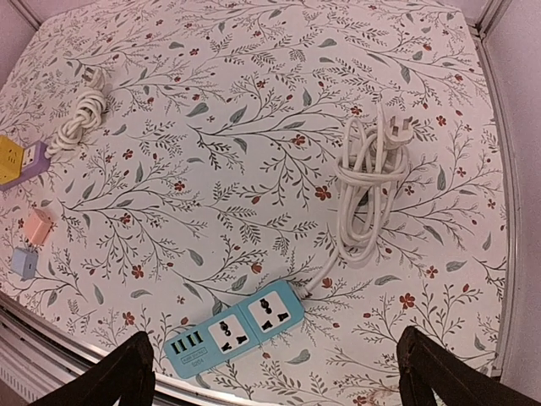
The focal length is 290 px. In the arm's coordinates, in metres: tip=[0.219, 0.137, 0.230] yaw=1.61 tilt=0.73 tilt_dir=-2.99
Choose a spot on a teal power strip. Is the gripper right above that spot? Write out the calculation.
Teal power strip: pixel (271, 310)
Spot straight below the gripper: (293, 308)
Gap right in the image ≈ -0.021 m
Gap up in the image ≈ -0.002 m
Image right, in the arm's axes = (cos(yaw), sin(yaw)) = (cos(1.61), sin(1.61)) = (-0.039, 0.999)
Image up, in the arm's axes = (-sin(yaw), cos(yaw)) = (-0.999, -0.039)
Move = gap right × image right + gap up × image up = -0.021 × (-0.039, 0.999) + (-0.002) × (-0.999, -0.039) = (0.003, -0.021) m
New position = tip + move = (0.219, 0.137) + (0.003, -0.021) = (0.222, 0.116) m
Distance to move = √(0.003² + (-0.021)²) = 0.021 m
Lined up (within 0.02 m)? 0.021 ≥ 0.02, so no
